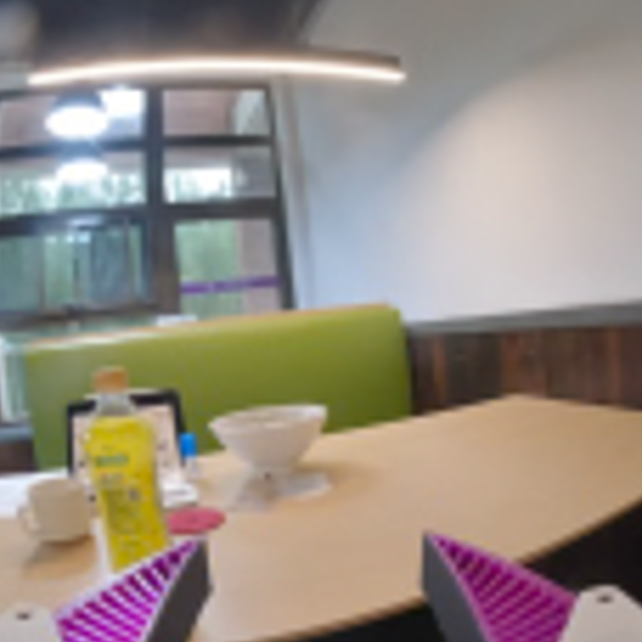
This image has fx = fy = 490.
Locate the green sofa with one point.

<346, 363>

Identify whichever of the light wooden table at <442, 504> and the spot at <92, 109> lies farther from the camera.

The spot at <92, 109>, I'd say.

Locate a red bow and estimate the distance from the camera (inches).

I can't tell, because I don't see any red bow.

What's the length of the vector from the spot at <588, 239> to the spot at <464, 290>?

roughly 23.2 inches

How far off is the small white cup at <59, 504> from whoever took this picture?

The depth is 20.0 inches.

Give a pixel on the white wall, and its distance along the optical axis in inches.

<611, 92>, 36.7 inches

